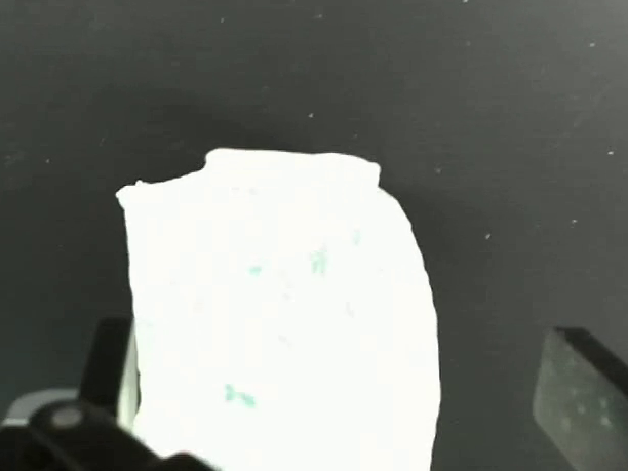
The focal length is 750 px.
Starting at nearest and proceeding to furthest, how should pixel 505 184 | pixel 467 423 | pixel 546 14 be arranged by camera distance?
pixel 546 14 < pixel 505 184 < pixel 467 423

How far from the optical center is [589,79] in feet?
1.012

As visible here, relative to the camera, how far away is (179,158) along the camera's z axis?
0.328 metres

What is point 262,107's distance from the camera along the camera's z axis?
0.315 meters

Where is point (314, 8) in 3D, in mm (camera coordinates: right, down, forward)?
(-1, -87, 297)

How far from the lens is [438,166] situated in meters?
0.327

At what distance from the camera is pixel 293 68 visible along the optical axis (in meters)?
0.307

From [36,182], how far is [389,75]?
0.538 feet

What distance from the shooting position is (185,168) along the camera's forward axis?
0.330 metres

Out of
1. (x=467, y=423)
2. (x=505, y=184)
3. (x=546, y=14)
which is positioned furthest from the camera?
(x=467, y=423)

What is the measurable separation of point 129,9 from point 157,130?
5.2cm

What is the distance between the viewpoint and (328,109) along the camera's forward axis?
0.316 m

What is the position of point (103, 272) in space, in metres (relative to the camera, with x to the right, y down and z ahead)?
(-0.103, 0.018, 0.358)

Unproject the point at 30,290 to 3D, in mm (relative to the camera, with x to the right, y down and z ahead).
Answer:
(-144, 28, 366)

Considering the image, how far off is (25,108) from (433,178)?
17.9 centimetres

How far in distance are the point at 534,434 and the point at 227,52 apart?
241 millimetres

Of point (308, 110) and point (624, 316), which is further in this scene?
point (624, 316)

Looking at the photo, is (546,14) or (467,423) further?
(467,423)

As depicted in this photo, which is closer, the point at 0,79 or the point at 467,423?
the point at 0,79

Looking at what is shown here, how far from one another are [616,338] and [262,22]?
0.695ft

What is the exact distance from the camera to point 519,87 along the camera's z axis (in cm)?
31.1

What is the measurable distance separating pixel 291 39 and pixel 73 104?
3.86 inches

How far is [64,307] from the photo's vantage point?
370mm
